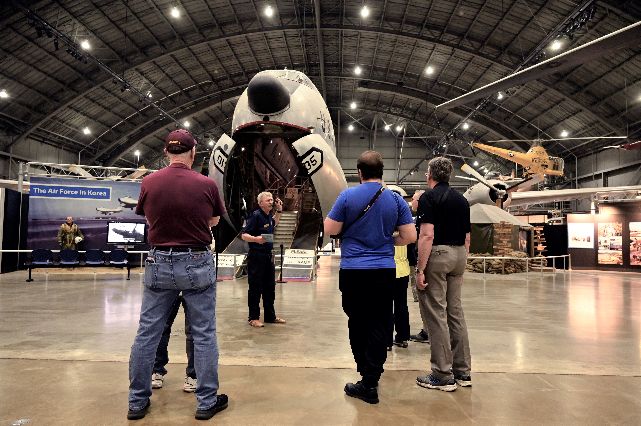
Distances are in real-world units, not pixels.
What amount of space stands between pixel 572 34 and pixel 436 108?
396 inches

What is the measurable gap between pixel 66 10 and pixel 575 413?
68.3 ft

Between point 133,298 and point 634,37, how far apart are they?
10.5 metres

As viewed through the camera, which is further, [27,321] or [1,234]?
[1,234]

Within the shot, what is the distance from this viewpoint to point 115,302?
6219mm

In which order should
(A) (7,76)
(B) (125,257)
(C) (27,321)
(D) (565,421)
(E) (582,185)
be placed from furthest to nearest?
(E) (582,185) > (A) (7,76) > (B) (125,257) > (C) (27,321) > (D) (565,421)

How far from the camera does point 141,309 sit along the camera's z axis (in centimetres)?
226

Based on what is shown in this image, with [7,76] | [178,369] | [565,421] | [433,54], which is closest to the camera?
[565,421]

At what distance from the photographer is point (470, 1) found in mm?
17062

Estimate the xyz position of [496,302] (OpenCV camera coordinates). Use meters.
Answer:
(3.28, 1.68, 6.70)

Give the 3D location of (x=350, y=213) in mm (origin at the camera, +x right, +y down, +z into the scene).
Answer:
(216, 5, 2621)

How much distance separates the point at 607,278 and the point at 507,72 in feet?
40.7

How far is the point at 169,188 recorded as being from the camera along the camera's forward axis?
231 cm

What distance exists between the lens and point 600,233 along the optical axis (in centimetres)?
1620

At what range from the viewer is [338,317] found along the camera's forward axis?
17.2 feet

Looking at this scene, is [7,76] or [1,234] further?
[7,76]

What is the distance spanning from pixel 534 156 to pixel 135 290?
70.0ft

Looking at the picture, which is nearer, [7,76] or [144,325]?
[144,325]

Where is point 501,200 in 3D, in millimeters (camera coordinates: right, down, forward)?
(7610, -534, 15125)

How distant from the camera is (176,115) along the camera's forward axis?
25359mm

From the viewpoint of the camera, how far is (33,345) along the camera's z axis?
368 centimetres

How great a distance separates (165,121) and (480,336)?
88.7 feet

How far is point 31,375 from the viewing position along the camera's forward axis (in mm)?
2861
